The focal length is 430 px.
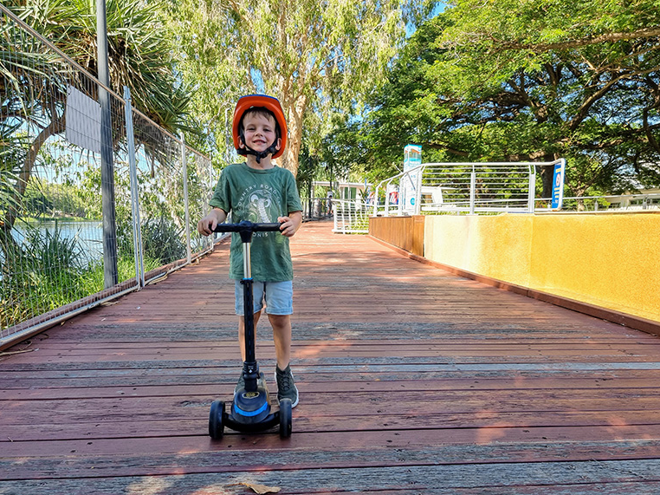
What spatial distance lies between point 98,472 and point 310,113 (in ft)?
55.3

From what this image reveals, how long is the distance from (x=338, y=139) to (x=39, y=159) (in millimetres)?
19009

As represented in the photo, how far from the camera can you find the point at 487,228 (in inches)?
244

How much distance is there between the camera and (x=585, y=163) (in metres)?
19.3

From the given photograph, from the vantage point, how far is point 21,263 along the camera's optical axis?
308 cm

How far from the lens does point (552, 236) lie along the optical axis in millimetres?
4889

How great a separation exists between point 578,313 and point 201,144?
37.4 feet

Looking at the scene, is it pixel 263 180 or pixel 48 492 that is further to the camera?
pixel 263 180

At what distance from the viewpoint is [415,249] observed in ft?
28.1

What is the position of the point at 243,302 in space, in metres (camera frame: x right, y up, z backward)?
(-0.37, -0.24, -1.82)

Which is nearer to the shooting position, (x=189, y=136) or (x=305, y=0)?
(x=189, y=136)

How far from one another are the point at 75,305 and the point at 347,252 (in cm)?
659

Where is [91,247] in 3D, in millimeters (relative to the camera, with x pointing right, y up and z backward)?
(-2276, 0, -4065)

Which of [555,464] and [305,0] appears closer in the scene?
[555,464]

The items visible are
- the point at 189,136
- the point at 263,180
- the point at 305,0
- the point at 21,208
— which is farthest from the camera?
the point at 305,0

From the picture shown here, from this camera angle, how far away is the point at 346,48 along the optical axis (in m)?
13.4

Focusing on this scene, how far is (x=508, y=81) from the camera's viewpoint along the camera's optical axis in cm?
1842

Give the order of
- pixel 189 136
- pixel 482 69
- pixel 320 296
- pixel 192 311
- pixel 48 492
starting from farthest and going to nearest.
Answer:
pixel 482 69 > pixel 189 136 > pixel 320 296 > pixel 192 311 > pixel 48 492

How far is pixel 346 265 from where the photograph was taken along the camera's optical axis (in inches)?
298

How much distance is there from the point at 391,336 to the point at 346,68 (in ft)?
42.2

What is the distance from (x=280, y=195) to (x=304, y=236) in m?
12.9

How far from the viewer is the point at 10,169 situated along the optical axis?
321 centimetres

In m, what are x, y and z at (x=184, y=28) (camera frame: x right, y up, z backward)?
(-4.58, 6.87, -13.39)
